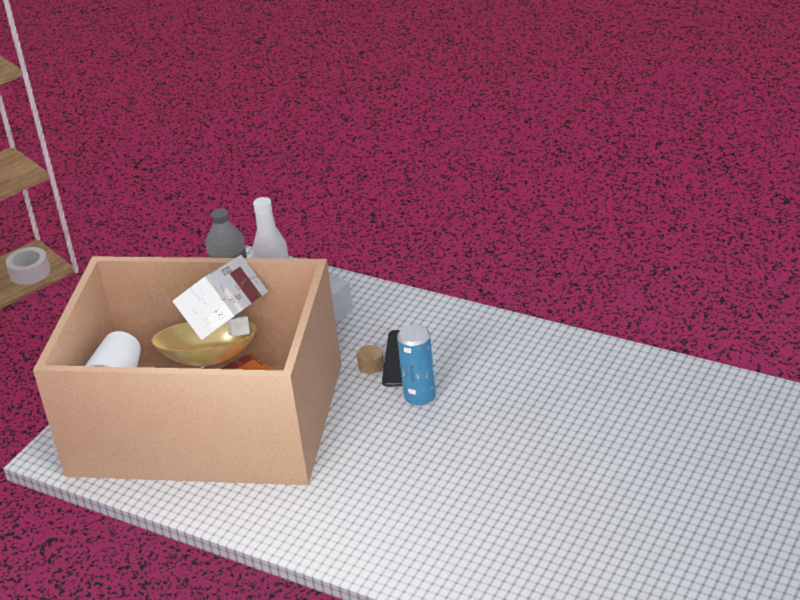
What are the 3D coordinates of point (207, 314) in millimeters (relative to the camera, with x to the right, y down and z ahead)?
(-292, 22, 2341)

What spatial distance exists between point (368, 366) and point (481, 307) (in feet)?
0.846

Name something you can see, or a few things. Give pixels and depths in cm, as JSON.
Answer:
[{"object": "block", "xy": [238, 326], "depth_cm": 249.5}, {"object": "cylinder", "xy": [370, 359], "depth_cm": 259.7}]

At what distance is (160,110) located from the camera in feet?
16.172

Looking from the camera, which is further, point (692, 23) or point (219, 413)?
point (692, 23)

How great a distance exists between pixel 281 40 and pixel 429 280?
153.9cm

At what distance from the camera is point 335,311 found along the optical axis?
8.920 feet

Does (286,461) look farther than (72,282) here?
No

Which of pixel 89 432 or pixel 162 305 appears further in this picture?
pixel 162 305

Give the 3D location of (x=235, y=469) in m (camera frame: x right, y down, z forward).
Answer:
(-0.256, 0.264, 2.404)

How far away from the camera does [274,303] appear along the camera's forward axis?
2.564 metres

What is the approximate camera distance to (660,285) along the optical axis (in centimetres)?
394.4

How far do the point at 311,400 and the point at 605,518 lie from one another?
49.0 cm

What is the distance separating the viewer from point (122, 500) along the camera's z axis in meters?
2.412

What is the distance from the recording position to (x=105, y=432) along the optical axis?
7.860ft

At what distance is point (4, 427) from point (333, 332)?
56.95 inches

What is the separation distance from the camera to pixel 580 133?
4585 mm

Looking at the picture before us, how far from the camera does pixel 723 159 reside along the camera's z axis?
173.24 inches
